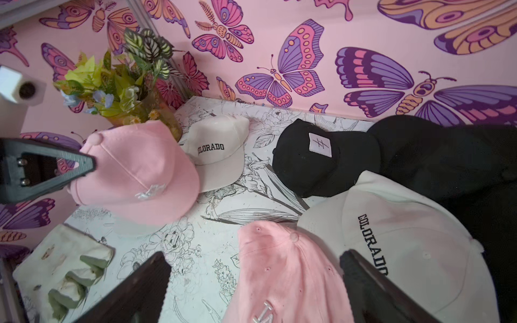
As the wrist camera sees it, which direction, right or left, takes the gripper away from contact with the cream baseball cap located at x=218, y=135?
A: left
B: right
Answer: B
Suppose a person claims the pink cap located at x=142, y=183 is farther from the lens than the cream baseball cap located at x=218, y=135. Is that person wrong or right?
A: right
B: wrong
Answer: B
